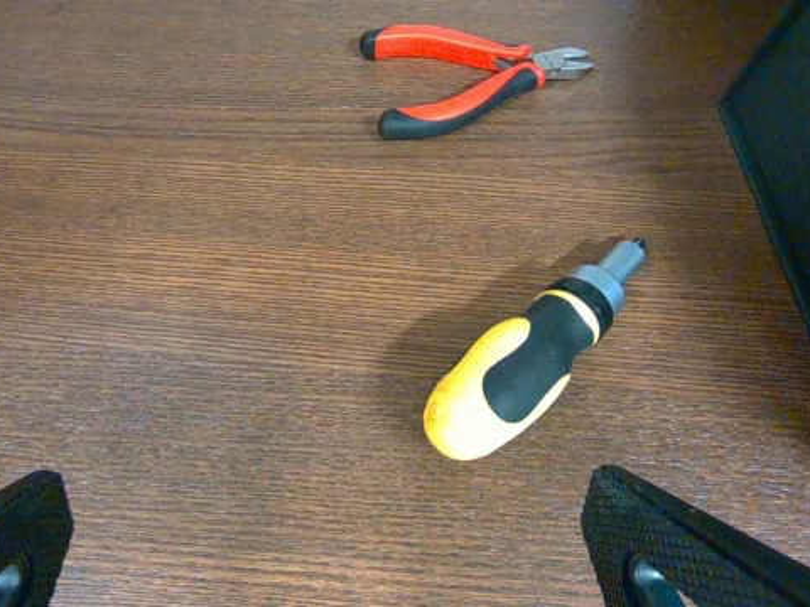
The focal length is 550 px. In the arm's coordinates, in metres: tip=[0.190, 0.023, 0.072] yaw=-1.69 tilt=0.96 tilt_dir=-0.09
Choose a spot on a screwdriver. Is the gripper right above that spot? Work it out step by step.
Screwdriver: pixel (507, 380)
Going straight down, the gripper lands at: (336, 546)
Error right in the picture: about 0.051 m
Error up in the picture: about 0.043 m
Picture right, in the arm's axes = (cos(yaw), sin(yaw)) = (cos(-1.69), sin(-1.69)) = (-0.119, -0.993)
Picture up, in the arm's axes = (-sin(yaw), cos(yaw)) = (0.993, -0.119)
Move = error right * picture right + error up * picture up = 0.051 * (-0.119, -0.993) + 0.043 * (0.993, -0.119) = (0.037, -0.056) m
Goal = tip + move = (0.190, 0.023) + (0.037, -0.056) = (0.227, -0.033) m
Distance to move = sqrt(0.037^2 + (-0.056)^2) = 0.067 m
Lined up (within 0.02 m)? 0.067 >= 0.02, so no
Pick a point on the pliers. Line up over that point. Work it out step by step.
Pliers: pixel (525, 68)
Going straight down, the gripper lands at: (336, 546)
Error right in the picture: about 0.087 m
Error up in the picture: about 0.203 m
Picture right, in the arm's axes = (cos(yaw), sin(yaw)) = (cos(-1.69), sin(-1.69)) = (-0.119, -0.993)
Picture up, in the arm's axes = (-sin(yaw), cos(yaw)) = (0.993, -0.119)
Move = error right * picture right + error up * picture up = 0.087 * (-0.119, -0.993) + 0.203 * (0.993, -0.119) = (0.191, -0.111) m
Goal = tip + move = (0.190, 0.023) + (0.191, -0.111) = (0.381, -0.088) m
Distance to move = sqrt(0.191^2 + (-0.111)^2) = 0.221 m
Lined up to begin with (within 0.02 m)? 0.221 >= 0.02, so no
